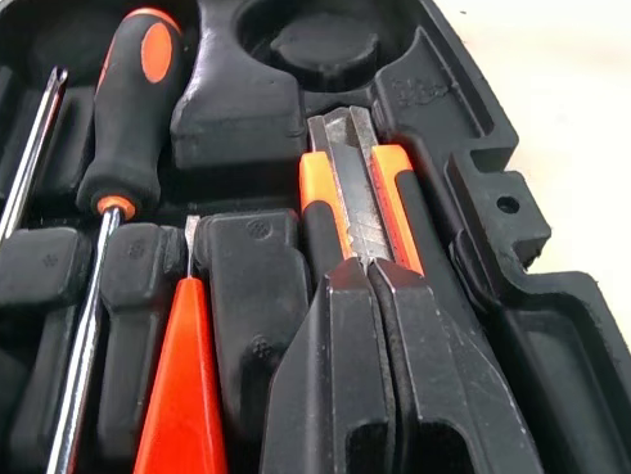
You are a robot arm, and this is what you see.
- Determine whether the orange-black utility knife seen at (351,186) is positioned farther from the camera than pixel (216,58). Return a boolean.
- false
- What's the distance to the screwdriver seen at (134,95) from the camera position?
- 13.7 centimeters
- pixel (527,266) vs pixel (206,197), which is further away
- pixel (206,197)
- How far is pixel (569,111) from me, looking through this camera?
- 17.6 centimeters
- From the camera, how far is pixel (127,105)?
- 13.5 centimeters
